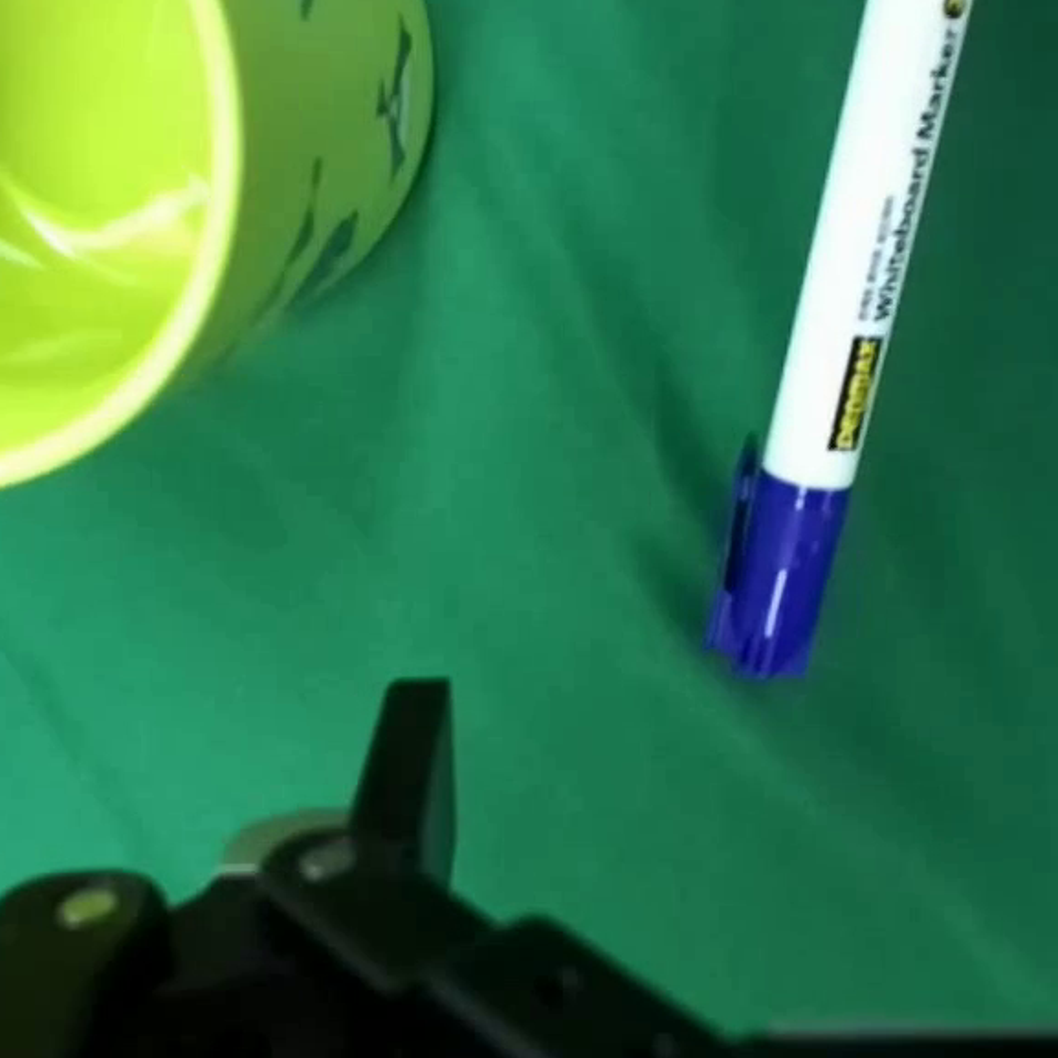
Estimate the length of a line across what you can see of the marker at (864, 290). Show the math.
True size ~ 1.5 cm
Endpoints: (806, 275), (900, 299)
Size in pixels = sqrt((900 - 806)**2 + (299 - 275)**2) = 97 px
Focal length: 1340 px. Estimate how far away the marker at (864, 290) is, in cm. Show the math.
Depth = focal length * true size / size in pixels = 1340 * 1.5 / 97 = 20.7 cm
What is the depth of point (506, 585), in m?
0.253
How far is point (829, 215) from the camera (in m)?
0.212
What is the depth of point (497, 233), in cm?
22.9
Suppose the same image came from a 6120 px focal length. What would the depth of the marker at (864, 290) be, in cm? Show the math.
Depth = focal length * true size / size in pixels = 6120 * 1.5 / 97 = 94.6 cm
